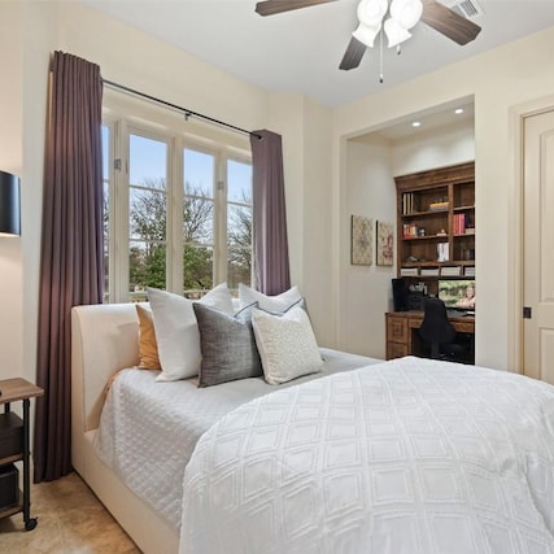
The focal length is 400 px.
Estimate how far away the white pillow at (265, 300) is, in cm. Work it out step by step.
Edges: (238, 297), (302, 300)
True size ≈ 40.0 cm
Apparent size = √((302 - 238)² + (300 - 297)²) = 64 px
Depth = focal length · true size / apparent size = 400 · 40.0 / 64 = 250.0 cm
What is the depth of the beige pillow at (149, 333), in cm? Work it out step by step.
Edges: (146, 308), (148, 370)
True size ≈ 34.5 cm
Apparent size = √((148 - 146)² + (370 - 308)²) = 62 px
Depth = focal length · true size / apparent size = 400 · 34.5 / 62 = 222.6 cm
